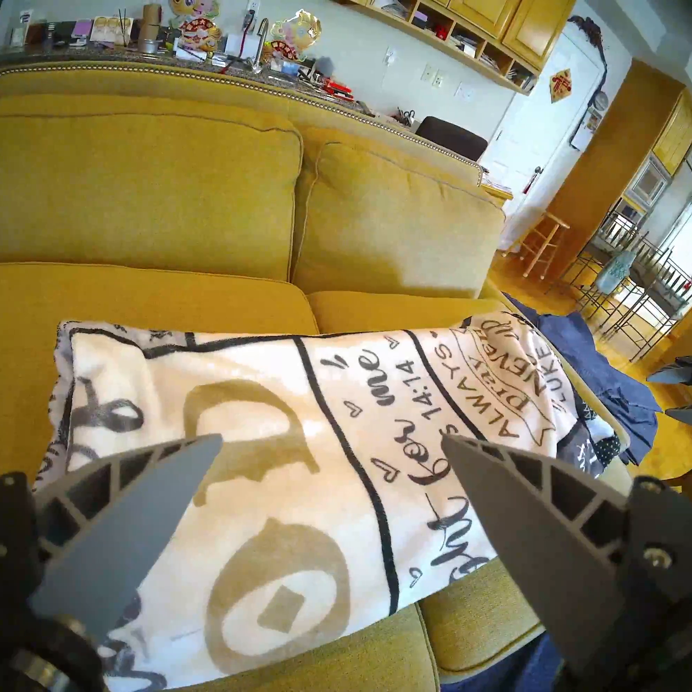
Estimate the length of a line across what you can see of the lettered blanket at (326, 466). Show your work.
Physical span ≈ 32.1 cm
Edge pixels: (323, 336), (331, 640)
Apparent span = sqrt((331 - 323)^2 + (640 - 336)^2) = 304 px
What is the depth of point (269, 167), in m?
0.623
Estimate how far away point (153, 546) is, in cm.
7.5
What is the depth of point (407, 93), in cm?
209.8
